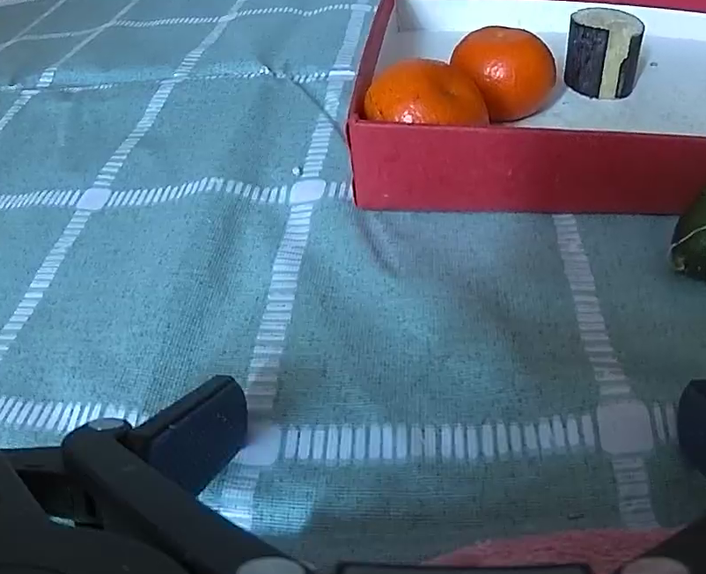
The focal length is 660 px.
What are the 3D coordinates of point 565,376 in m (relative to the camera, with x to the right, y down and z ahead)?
(0.054, 0.023, 0.160)

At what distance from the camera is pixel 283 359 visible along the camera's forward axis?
6.83 inches

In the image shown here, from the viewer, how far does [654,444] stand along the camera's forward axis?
14.0 centimetres

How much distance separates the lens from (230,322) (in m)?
0.186

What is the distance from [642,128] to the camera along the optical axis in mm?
249

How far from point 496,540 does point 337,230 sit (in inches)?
4.62

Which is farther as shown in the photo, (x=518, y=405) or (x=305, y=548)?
(x=518, y=405)

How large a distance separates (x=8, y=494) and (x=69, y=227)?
0.553ft

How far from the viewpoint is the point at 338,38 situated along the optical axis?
347 mm

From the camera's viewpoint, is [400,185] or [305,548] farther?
[400,185]

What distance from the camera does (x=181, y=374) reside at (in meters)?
0.171

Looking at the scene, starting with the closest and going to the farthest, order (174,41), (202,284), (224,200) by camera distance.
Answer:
(202,284), (224,200), (174,41)

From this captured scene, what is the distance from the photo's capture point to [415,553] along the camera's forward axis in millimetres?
130

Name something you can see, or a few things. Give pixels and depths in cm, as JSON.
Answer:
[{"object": "dark cut cylinder", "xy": [603, 54], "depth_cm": 25.5}, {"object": "red box", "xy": [694, 181], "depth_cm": 19.1}, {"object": "teal checked tablecloth", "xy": [86, 199], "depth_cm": 24.2}]

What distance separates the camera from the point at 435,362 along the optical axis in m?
0.169

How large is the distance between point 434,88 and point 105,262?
0.407ft

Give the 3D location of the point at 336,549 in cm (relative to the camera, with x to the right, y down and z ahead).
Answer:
(-0.5, 5.6, 13.2)

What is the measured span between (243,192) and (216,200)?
11mm
